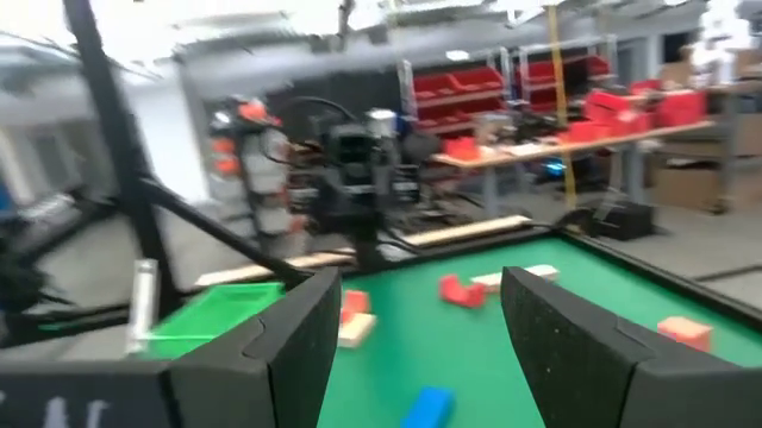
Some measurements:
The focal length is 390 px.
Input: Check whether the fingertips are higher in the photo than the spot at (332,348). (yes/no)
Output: Yes
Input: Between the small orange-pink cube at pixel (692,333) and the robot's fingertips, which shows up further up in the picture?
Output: The robot's fingertips
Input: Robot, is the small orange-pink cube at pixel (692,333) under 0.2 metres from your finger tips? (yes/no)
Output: No
